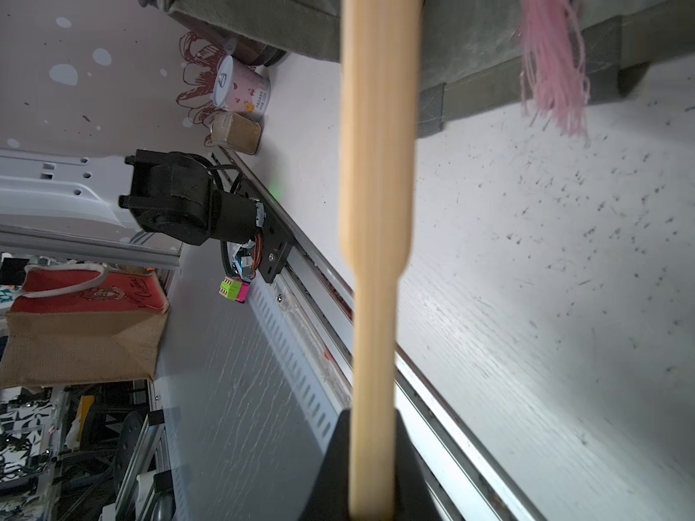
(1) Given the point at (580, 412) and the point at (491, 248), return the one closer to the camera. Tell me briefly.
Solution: The point at (580, 412).
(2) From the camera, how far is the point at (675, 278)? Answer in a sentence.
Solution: I'd estimate 12.7cm.
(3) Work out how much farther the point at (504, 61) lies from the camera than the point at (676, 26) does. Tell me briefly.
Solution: Approximately 6.4cm.
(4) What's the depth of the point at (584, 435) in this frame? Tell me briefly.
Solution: 14.5cm from the camera.
